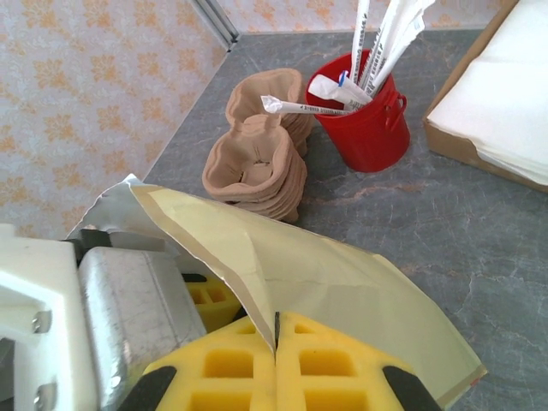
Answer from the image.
The camera's distance to pixel (134, 189) comes out to eleven centimetres.
Seen from the camera, pixel (163, 295) lies at a depth of nine centimetres.
The difference in camera distance, pixel (240, 117) minus pixel (21, 263), is thirty-eight centimetres.
